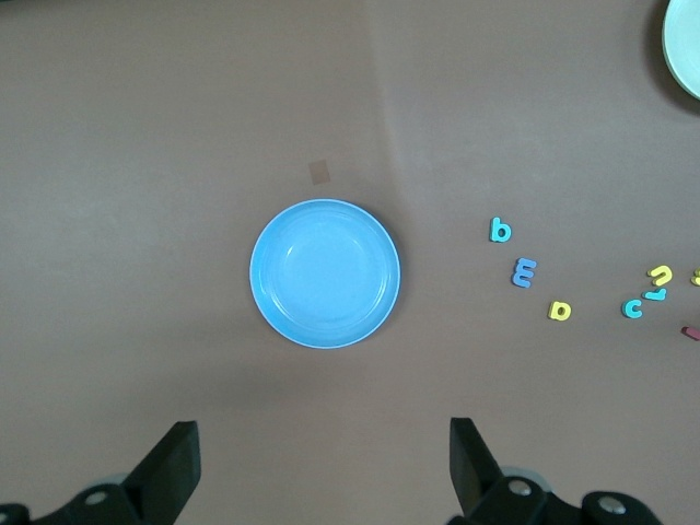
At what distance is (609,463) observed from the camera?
0.58m

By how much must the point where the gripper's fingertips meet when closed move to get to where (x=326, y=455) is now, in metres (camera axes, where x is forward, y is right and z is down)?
(0.440, -0.028, 0.207)

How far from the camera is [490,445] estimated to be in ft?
1.94

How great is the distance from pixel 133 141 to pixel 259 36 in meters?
0.22

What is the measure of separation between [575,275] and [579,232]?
0.06 m

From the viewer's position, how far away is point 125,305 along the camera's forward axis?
0.60 metres

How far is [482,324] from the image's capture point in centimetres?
57.6

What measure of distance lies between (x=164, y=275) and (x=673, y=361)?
2.318 feet

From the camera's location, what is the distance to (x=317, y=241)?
0.57 metres

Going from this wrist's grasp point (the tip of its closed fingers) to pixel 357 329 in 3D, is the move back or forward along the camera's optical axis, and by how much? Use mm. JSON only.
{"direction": "forward", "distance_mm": 407}

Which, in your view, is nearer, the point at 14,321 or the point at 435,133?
the point at 435,133

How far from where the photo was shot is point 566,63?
0.54 m

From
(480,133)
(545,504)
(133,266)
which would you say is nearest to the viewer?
(545,504)

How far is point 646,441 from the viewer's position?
0.58 meters

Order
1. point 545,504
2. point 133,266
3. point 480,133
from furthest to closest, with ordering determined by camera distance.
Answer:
1. point 133,266
2. point 480,133
3. point 545,504

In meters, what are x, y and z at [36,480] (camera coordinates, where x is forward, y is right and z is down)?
(0.629, -0.473, 0.319)

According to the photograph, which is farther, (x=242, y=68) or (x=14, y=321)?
(x=14, y=321)

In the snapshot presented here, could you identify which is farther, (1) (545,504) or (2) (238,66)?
(2) (238,66)

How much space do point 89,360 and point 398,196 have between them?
50.0 centimetres

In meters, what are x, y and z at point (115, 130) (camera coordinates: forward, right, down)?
(0.575, -0.326, -0.187)

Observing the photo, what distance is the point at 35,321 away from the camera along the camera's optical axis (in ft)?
1.99

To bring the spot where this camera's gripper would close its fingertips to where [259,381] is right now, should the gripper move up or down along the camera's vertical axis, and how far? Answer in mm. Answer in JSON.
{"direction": "down", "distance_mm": 99}

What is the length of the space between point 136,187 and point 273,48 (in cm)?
26.5

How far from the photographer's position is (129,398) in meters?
0.61

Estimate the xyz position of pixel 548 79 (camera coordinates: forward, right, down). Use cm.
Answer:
(54.3, 25.2, -24.3)

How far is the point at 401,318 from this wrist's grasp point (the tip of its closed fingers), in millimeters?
423

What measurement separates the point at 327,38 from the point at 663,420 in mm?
685
